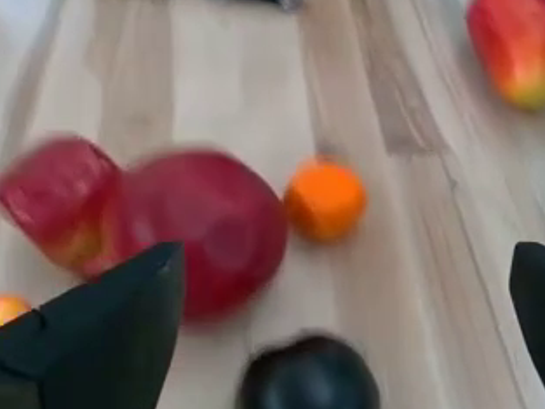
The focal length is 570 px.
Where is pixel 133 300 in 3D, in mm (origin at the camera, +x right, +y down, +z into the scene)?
(-20, 14, 83)

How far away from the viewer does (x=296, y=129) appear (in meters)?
0.352

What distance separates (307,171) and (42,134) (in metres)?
0.171

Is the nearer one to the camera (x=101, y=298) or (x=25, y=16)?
(x=101, y=298)

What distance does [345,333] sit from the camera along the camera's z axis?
0.895 ft

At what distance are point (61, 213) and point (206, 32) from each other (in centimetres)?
20.6

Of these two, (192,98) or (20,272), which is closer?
(20,272)

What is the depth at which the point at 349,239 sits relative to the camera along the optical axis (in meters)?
0.304

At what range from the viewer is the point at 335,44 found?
0.402m

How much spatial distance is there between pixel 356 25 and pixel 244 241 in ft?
0.807

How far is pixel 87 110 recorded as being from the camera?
364 millimetres

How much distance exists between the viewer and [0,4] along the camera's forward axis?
43.3 cm

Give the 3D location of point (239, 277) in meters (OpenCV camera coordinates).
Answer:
(-0.013, 0.029, 0.234)

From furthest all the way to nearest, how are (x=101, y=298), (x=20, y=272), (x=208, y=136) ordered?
(x=208, y=136)
(x=20, y=272)
(x=101, y=298)

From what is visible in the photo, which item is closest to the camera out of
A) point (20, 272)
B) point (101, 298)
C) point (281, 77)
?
point (101, 298)

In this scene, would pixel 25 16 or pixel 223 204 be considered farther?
pixel 25 16

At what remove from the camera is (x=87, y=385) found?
7.2 centimetres

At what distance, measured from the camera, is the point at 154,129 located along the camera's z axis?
35.3cm

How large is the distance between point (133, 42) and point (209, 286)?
24.1 centimetres

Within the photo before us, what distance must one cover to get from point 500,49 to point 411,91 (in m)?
0.061

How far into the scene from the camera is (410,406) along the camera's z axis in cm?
25.3

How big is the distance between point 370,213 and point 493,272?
0.234ft

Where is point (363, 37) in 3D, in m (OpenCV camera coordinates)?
(0.067, -0.122, 0.406)
